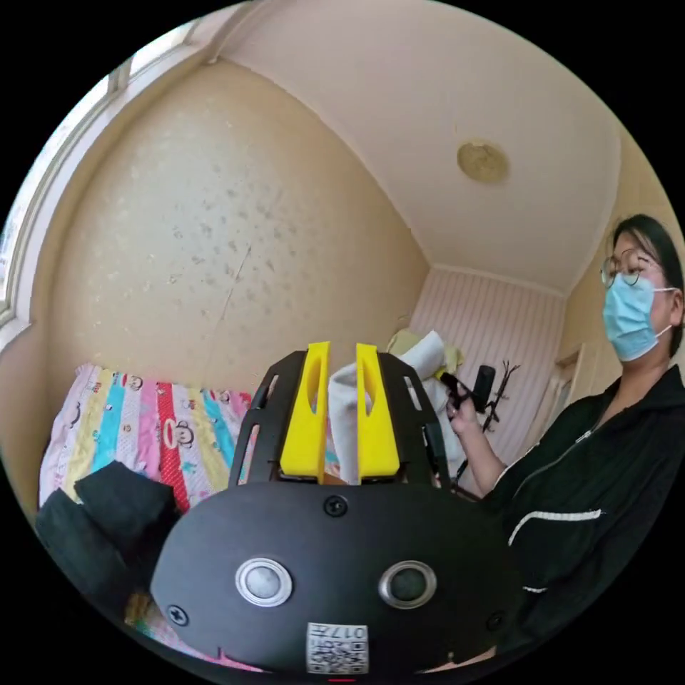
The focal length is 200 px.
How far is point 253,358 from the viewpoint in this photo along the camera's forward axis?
176.2 cm

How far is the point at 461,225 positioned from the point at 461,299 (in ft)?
4.157

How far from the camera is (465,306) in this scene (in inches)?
114.47

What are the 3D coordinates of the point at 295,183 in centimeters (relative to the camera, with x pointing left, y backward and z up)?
(48.6, -145.3, 154.9)

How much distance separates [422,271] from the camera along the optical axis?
3326 mm

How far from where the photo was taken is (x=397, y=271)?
9.304 feet

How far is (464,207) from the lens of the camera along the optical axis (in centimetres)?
177.1

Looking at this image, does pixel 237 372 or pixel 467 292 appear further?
pixel 467 292

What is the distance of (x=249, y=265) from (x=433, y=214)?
234.0 centimetres

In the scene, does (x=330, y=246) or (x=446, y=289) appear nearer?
(x=330, y=246)

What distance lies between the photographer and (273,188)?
1353 mm

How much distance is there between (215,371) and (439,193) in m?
3.011

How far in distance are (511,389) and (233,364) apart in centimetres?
342.5

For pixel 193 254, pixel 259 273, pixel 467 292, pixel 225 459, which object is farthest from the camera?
pixel 467 292

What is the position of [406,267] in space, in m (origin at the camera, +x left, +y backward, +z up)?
(-0.945, -2.956, 1.315)

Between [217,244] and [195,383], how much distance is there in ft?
3.828

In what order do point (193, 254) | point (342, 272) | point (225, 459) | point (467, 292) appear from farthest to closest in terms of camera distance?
point (467, 292) > point (342, 272) > point (193, 254) > point (225, 459)

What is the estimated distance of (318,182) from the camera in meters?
1.587

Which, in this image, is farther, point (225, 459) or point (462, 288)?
point (462, 288)

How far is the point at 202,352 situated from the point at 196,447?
82.7cm

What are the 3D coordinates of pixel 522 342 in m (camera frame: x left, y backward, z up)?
(-2.569, -2.257, 0.102)

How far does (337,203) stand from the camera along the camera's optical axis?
1.823 metres

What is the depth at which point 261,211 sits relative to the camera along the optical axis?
4.522 ft
